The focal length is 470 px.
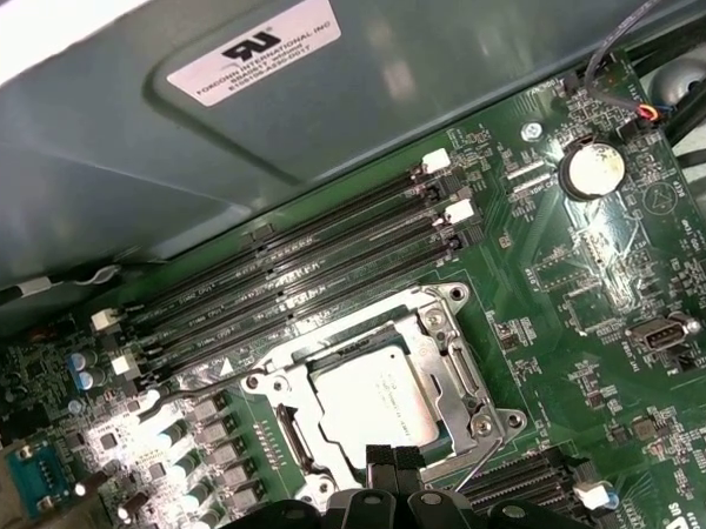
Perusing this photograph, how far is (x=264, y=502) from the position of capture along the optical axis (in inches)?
7.85

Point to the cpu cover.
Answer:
(457, 373)

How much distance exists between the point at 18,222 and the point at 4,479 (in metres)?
0.15

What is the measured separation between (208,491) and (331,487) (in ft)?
0.19

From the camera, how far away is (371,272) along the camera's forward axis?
7.47 inches

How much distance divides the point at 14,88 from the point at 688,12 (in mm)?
220

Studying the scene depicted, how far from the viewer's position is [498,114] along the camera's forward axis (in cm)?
18.3

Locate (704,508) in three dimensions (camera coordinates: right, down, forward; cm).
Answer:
(13.6, 9.5, 17.7)

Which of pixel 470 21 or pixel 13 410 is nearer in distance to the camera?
pixel 470 21

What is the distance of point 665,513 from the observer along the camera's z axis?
0.586ft

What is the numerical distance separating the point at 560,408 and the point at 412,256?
3.31 inches

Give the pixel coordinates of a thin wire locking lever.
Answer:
(478,466)

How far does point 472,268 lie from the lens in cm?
18.6

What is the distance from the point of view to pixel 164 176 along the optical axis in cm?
12.0

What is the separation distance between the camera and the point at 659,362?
0.582ft

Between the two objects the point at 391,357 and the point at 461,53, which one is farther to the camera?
the point at 391,357

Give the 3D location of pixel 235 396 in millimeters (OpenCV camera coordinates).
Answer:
(-50, 57, 201)

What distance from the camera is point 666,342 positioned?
16.4 centimetres

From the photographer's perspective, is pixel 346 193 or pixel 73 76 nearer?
pixel 73 76
